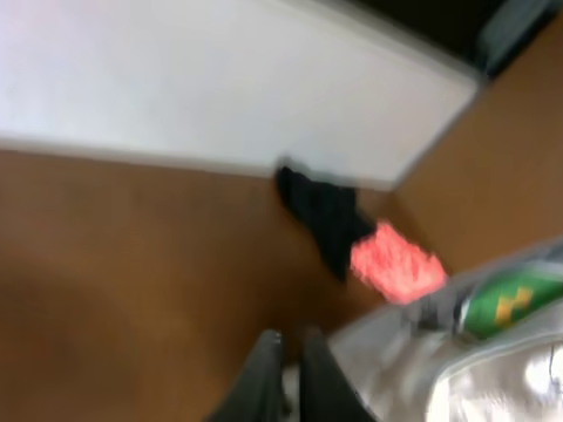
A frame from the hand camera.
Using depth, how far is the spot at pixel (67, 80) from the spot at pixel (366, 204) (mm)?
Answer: 739 millimetres
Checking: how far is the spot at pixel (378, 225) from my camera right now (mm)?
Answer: 868 millimetres
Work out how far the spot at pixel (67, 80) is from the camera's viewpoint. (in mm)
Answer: 560 millimetres
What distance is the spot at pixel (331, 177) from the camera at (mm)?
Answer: 1032 millimetres
